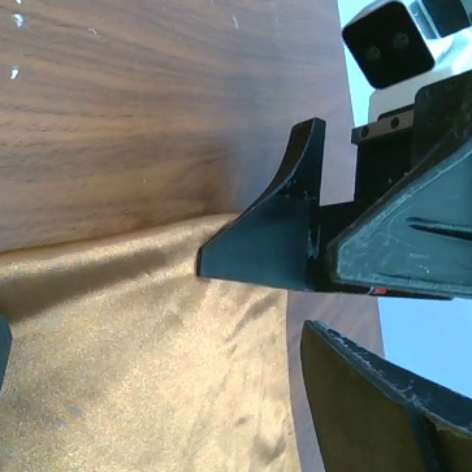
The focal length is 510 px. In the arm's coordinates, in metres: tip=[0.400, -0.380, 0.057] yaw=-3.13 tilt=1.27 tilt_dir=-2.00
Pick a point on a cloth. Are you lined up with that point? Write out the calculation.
Cloth: pixel (143, 440)
Where the gripper would land if lowered straight down: (56, 335)
Gap right in the picture ≈ 0.052 m
Gap up in the picture ≈ -0.041 m
Picture right, in the arm's axes = (cos(yaw), sin(yaw)) = (cos(-3.13), sin(-3.13)) = (-1.000, -0.012)
Picture up, in the arm's axes = (-sin(yaw), cos(yaw)) = (0.012, -1.000)
Move = gap right × picture right + gap up × picture up = 0.052 × (-1.000, -0.012) + (-0.041) × (0.012, -1.000) = (-0.052, 0.040) m
Target = tip + move = (0.400, -0.380) + (-0.052, 0.040) = (0.348, -0.340) m
Distance to move = √((-0.052)² + 0.040²) = 0.066 m
Lined up (within 0.02 m)? 0.066 ≥ 0.02, so no
